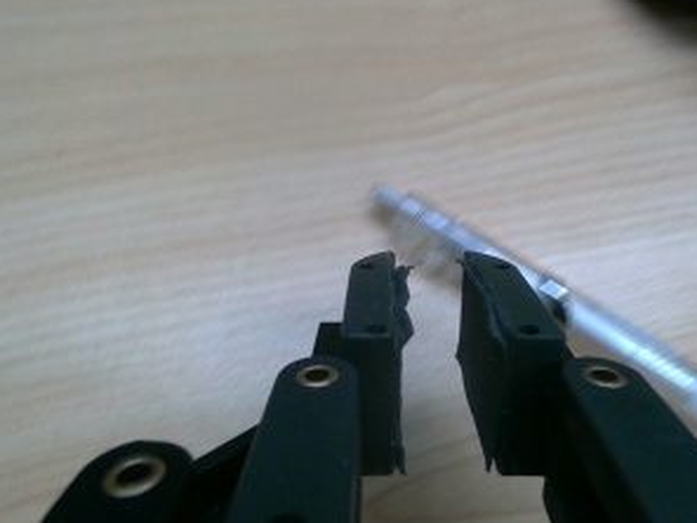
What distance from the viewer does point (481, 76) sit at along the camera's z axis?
0.616 ft

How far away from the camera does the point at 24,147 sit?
0.173 metres

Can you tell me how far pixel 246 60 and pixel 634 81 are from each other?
0.146 metres

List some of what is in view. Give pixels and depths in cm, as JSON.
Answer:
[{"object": "pen", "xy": [589, 326], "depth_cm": 12.9}]

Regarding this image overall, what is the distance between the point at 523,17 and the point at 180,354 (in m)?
0.186

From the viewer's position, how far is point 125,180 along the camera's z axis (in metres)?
0.164

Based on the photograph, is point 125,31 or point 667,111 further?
point 125,31

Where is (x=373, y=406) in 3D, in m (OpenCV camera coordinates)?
(0.004, 0.021, 0.075)

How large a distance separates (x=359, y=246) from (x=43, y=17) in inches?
6.67

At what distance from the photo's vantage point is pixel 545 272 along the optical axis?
0.465ft

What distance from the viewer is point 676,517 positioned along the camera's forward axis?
0.149ft

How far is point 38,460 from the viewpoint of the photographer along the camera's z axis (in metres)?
0.119

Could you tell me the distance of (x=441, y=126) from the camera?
0.571 ft

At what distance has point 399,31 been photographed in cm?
20.3

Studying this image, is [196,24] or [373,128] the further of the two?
[196,24]

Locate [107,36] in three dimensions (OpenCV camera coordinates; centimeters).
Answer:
(-9.4, -8.8, 20.5)

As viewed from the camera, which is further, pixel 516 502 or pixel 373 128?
pixel 373 128

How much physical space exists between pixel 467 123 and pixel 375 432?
0.421ft
